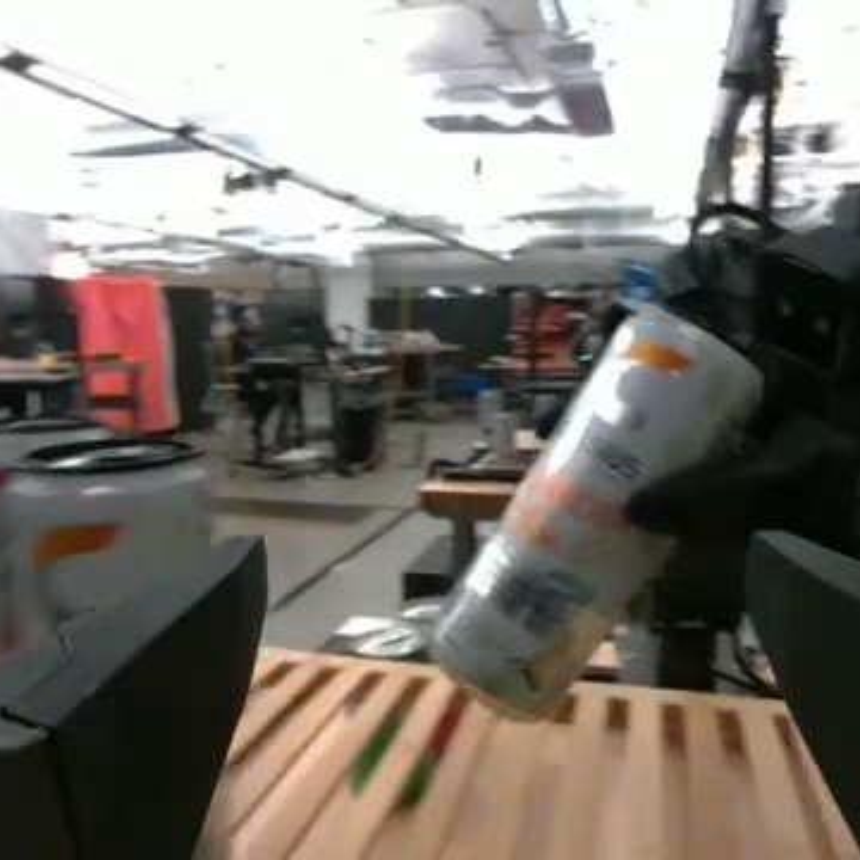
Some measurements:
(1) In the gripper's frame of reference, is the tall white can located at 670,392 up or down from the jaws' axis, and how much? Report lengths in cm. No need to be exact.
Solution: 2 centimeters down
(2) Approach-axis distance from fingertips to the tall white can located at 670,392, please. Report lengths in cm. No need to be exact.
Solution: 16 centimeters
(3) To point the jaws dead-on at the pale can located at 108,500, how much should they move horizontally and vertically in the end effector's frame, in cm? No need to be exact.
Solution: 10 centimeters left / 4 centimeters down
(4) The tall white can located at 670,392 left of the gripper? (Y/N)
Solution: N
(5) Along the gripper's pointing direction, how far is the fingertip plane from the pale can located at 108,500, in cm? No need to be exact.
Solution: 10 centimeters
